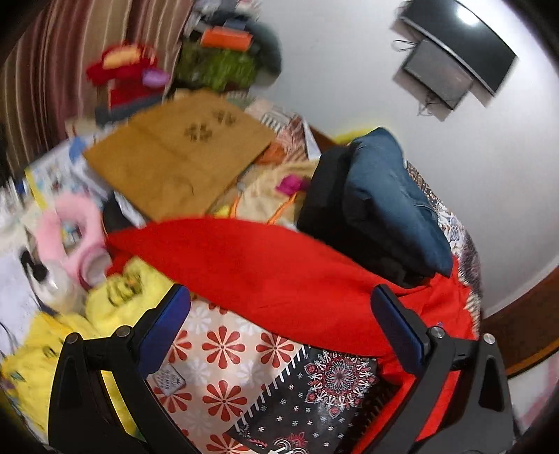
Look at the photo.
- Please verify whether the lens is less than 9.6 centimeters from the spot at pixel <368, 379>.
- nope
- depth of the spot at pixel <178, 184>
- approx. 40 centimeters
- For this image, determine the depth of the spot at pixel <384, 117>.
- approx. 112 centimeters
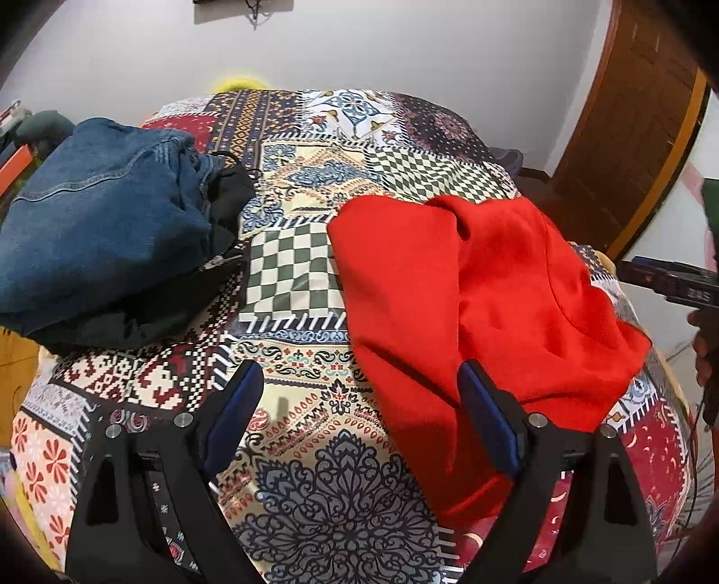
- Please verify whether the lens is less than 7.2 centimeters from the black garment at <148, 309>.
- nope
- depth of the patterned bedspread at <306, 404>
- approx. 16 centimeters
- For this image, determine the depth of the spot at pixel <317, 470>.
- approx. 14 centimeters
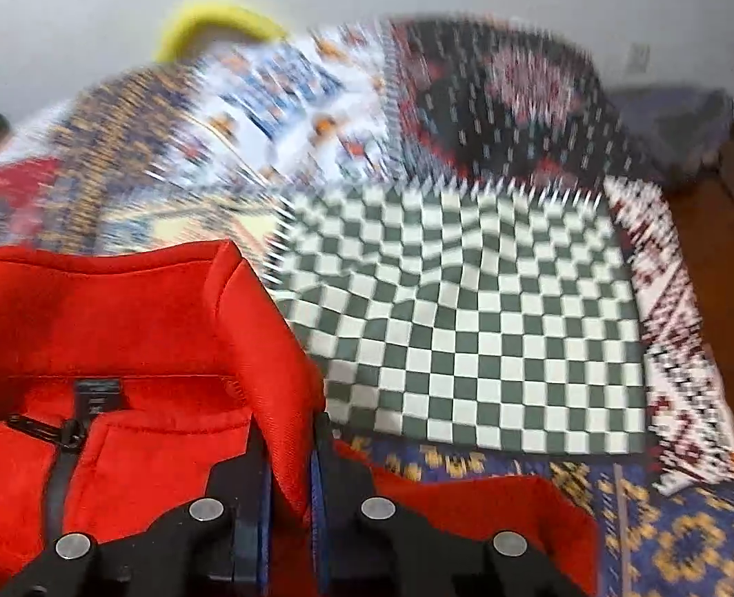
- Please verify whether the lens is less than 7.4 centimeters from the hoodie at <101, 314>.
- nope
- depth of the spot at pixel <174, 69>
- approx. 41 centimeters
- For this image, determine the depth of the spot at pixel <421, 312>.
- approx. 26 centimeters
